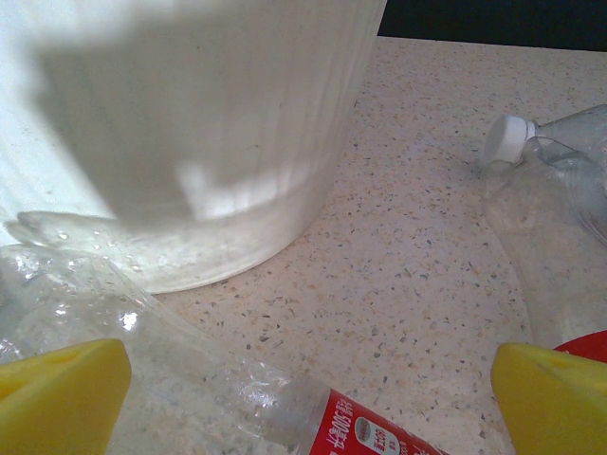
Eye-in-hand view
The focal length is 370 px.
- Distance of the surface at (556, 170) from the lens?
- 8.7 inches
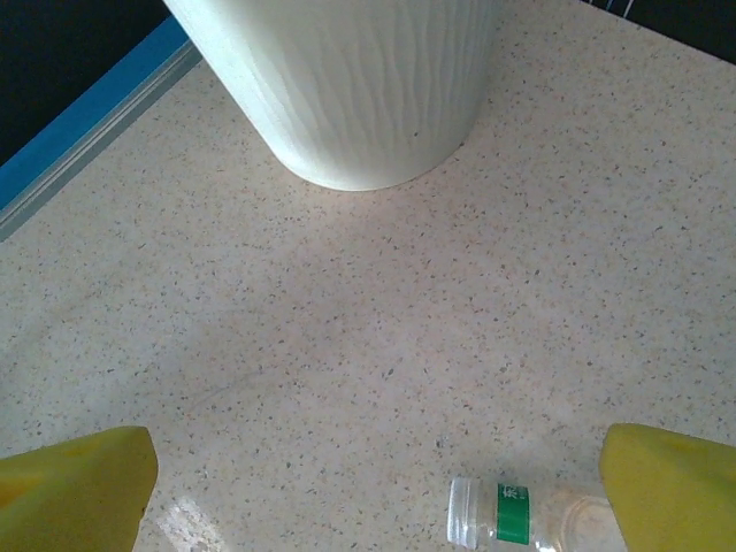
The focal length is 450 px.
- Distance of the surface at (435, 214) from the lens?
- 15.5 inches
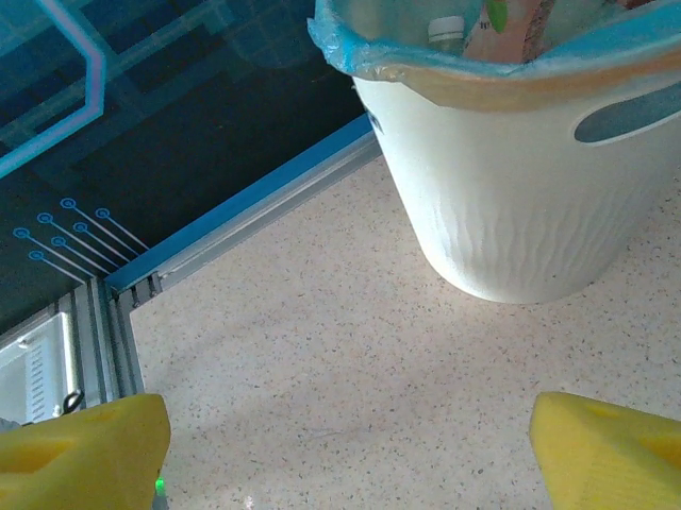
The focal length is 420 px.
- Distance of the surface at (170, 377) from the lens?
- 20.2 inches
